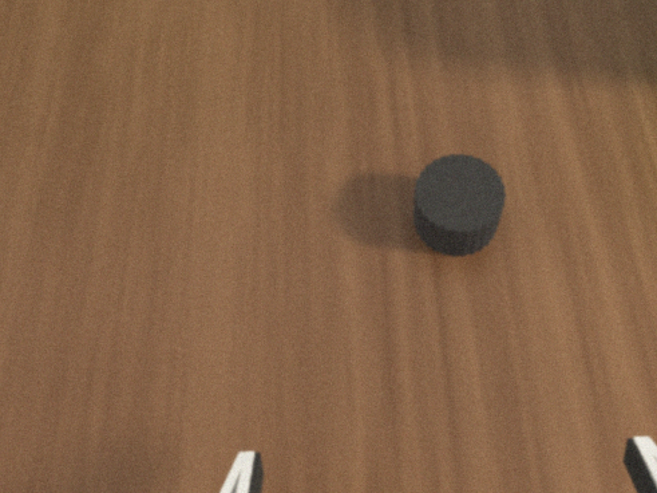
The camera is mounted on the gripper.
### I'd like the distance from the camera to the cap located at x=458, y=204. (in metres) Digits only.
0.189

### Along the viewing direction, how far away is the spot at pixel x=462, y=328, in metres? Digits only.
0.190

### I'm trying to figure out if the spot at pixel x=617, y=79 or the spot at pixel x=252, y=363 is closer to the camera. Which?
spot at pixel x=252, y=363

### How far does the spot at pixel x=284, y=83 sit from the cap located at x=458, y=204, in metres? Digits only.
0.083

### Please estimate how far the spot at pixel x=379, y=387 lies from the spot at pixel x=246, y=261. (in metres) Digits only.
0.056

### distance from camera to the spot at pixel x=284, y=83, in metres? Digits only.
0.234

